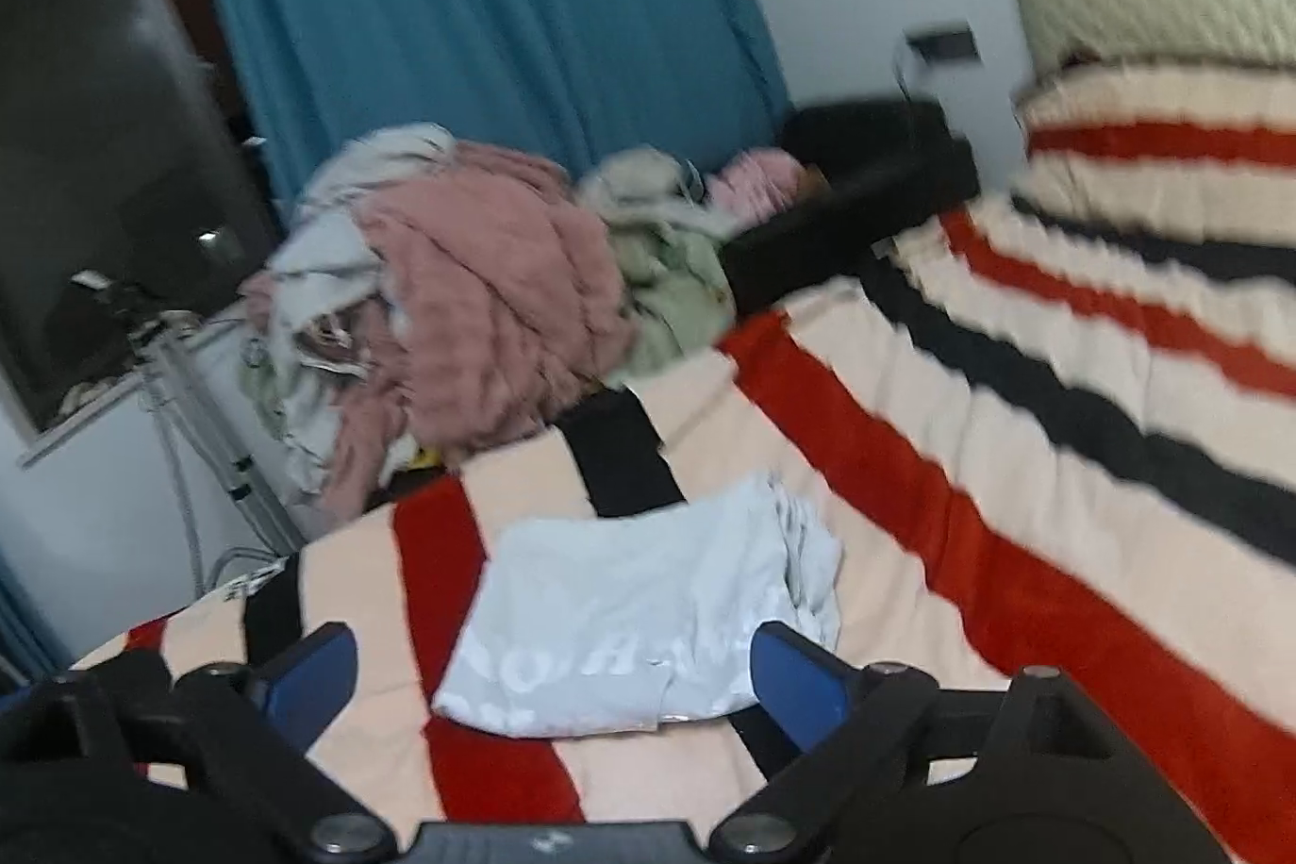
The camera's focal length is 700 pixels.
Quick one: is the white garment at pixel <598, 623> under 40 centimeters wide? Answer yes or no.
yes
